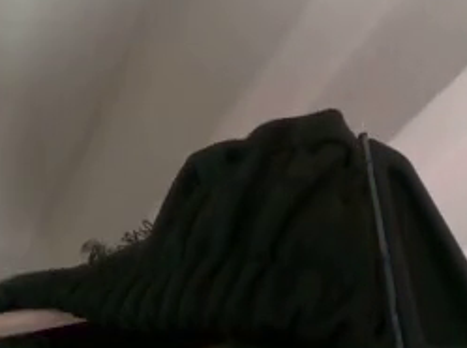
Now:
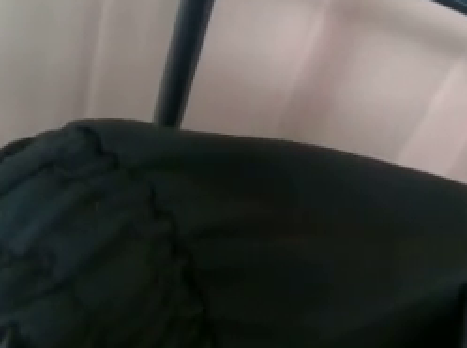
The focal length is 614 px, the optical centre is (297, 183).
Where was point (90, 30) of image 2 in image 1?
out of view
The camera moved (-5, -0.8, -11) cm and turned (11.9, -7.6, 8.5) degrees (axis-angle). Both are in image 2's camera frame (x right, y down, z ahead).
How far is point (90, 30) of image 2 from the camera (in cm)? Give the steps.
In image 1: out of view, so can't triangulate
Depth by eye: about 59.6 cm
